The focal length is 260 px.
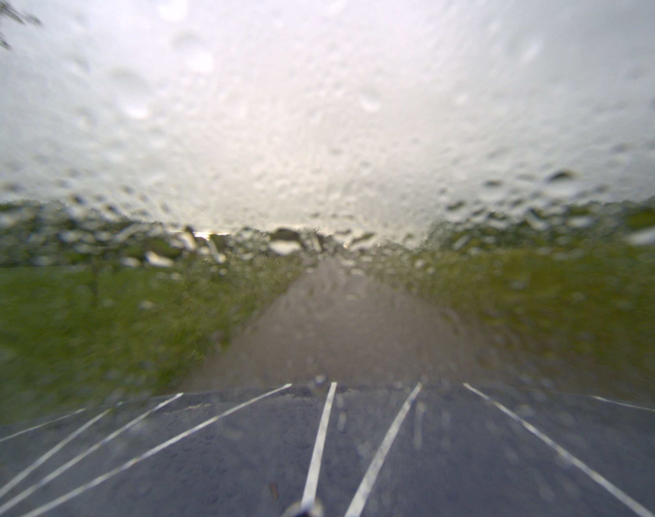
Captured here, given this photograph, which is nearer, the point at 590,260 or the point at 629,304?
the point at 629,304

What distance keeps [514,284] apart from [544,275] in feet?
1.83

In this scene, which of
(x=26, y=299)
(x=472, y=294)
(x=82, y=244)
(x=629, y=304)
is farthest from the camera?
(x=82, y=244)

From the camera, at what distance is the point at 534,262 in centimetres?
652

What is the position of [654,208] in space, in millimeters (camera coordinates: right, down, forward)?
(84878, -12893, 63847)

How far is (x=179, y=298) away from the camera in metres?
7.15

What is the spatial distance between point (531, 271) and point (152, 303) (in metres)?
9.21

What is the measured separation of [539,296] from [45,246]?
6365 cm

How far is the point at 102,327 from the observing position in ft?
16.1

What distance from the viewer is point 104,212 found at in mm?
48123

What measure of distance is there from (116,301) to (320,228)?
188 ft

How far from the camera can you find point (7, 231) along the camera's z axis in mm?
44828

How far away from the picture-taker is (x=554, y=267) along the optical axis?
5.83 m

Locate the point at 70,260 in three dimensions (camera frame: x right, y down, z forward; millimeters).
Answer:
(-44869, 234, 46445)

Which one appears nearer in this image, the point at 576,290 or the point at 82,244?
the point at 576,290

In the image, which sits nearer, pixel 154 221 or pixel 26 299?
pixel 26 299

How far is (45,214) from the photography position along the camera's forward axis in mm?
47904

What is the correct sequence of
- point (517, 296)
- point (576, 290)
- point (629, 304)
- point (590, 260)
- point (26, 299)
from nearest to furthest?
point (629, 304) → point (576, 290) → point (517, 296) → point (590, 260) → point (26, 299)

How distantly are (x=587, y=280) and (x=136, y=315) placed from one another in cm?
901

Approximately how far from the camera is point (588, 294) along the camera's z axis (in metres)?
4.53

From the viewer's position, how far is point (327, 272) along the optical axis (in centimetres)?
2103

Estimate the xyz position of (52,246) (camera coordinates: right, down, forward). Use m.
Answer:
(-46.81, -2.08, 45.44)

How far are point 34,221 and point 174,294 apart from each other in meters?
60.8
